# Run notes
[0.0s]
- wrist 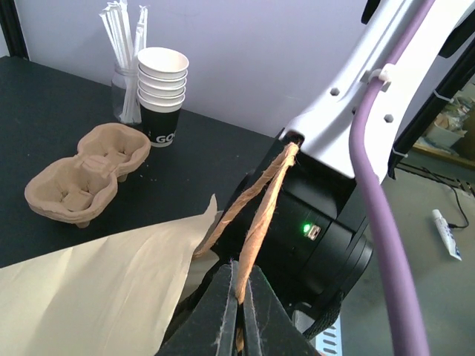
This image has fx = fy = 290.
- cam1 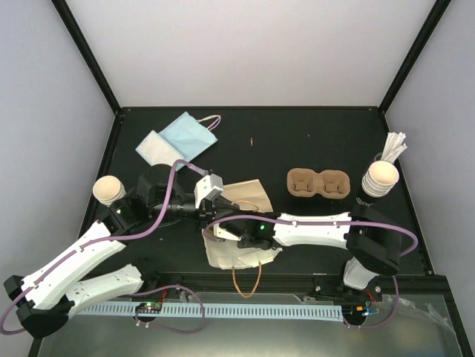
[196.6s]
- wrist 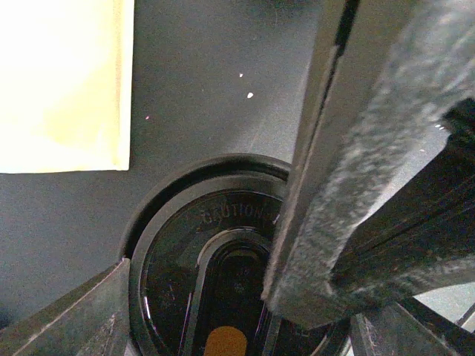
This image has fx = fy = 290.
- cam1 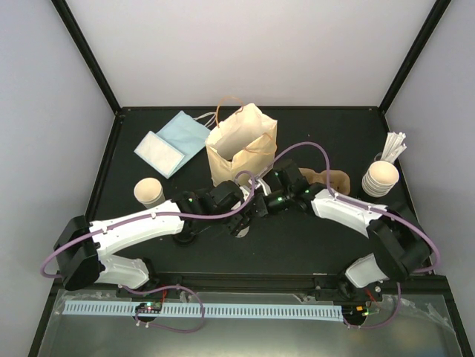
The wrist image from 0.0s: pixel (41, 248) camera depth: 402 mm
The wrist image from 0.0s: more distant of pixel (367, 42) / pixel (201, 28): Pixel (201, 28)
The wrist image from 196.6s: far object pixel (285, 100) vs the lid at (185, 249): Pixel (285, 100)
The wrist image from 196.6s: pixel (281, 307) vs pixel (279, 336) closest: Pixel (281, 307)
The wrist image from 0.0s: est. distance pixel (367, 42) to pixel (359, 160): 111 mm
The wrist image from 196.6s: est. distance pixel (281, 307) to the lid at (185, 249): 40 mm
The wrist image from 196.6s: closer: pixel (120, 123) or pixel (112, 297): Pixel (112, 297)
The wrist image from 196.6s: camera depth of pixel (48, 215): 211 mm
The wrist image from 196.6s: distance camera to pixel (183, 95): 222 mm
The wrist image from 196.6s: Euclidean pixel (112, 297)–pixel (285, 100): 185 mm
